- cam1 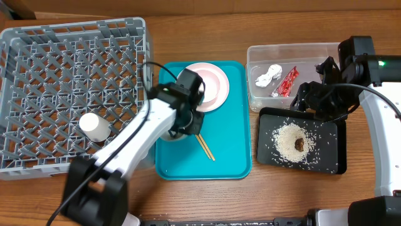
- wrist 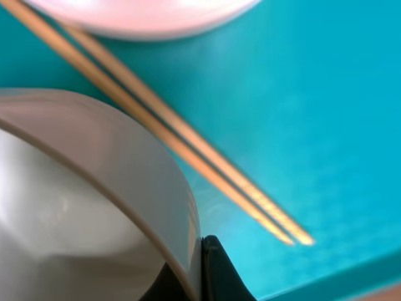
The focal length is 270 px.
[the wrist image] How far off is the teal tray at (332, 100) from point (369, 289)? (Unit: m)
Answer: Around 0.161 metres
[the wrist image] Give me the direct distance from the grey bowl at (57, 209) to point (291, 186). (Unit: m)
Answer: Around 0.145 metres
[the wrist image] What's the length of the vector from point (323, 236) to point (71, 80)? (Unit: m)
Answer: Around 0.203 metres
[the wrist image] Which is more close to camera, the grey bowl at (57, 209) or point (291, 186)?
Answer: The grey bowl at (57, 209)
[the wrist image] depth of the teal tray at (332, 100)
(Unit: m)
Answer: Around 0.172 metres
